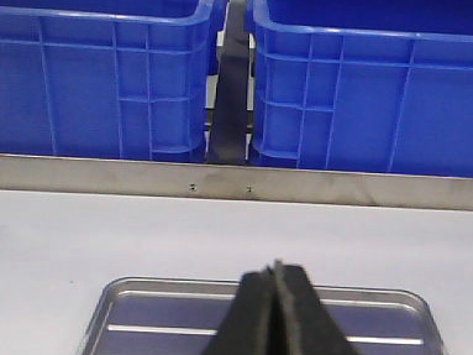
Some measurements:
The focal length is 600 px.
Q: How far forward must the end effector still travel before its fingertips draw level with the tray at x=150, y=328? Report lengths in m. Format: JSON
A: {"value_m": 0.241}
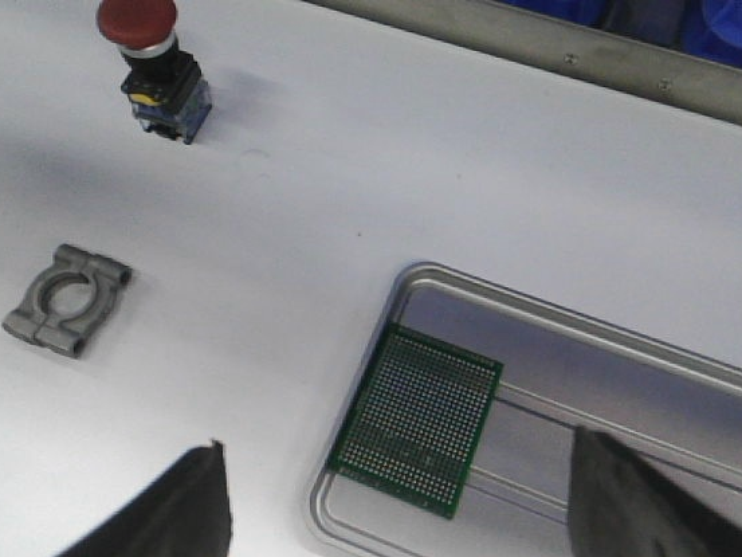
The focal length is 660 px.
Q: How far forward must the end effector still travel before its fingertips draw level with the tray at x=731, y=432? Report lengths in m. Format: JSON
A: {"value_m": 0.163}
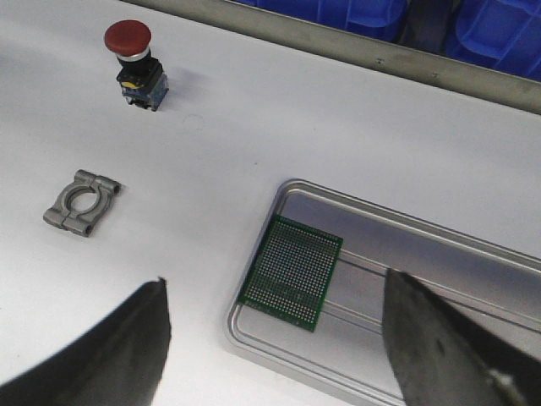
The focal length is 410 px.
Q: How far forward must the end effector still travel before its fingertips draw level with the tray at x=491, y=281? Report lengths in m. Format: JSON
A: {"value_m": 0.173}
